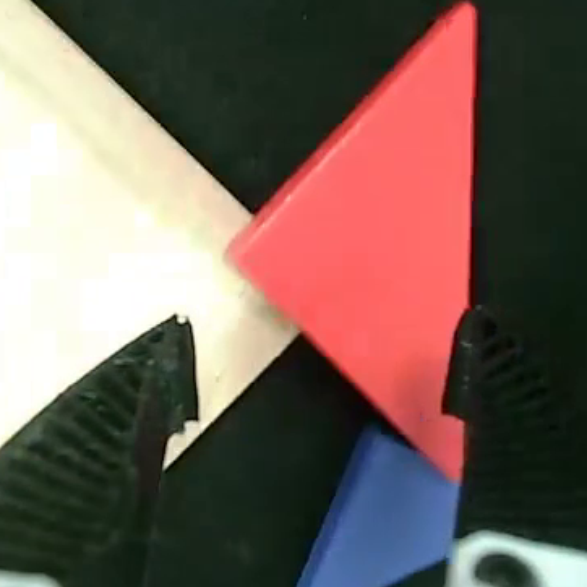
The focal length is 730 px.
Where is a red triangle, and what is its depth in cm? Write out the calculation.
Pixel: (355, 248)
Endpoints: (241, 235), (469, 241)
Size in the image = √((469 - 241)² + (241 - 235)²) = 228 px
True size ≈ 4.8 cm
Distance from the camera = focal length × true size / size in the image = 730 × 4.8 / 228 = 15.4 cm
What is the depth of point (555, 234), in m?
0.163
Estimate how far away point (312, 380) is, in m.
0.161
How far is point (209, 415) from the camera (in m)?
0.156
